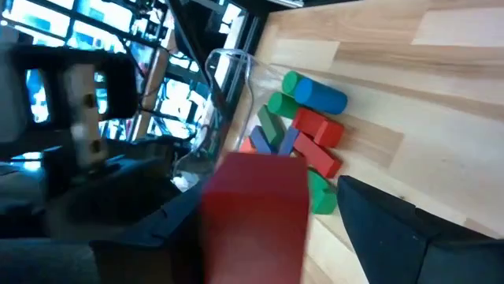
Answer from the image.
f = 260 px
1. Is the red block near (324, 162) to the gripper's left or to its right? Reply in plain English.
For the red block near (324, 162), it's right.
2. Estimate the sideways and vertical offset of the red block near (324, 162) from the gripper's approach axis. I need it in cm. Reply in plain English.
The in-plane displacement from the gripper axis to the red block near (324, 162) amounts to 7.4 cm to the right and 6.9 cm down.
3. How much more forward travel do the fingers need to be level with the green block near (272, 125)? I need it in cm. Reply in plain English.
29.3 cm more.
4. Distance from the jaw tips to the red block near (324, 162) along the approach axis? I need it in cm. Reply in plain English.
18.5 cm from the fingertips.
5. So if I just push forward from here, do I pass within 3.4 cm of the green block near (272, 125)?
No
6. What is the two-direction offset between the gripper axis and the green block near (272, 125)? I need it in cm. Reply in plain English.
Move 1.6 cm to the right and 5.3 cm down.
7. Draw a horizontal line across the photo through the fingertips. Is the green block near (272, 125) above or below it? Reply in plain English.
In the photo, the green block near (272, 125) is above the fingertips.
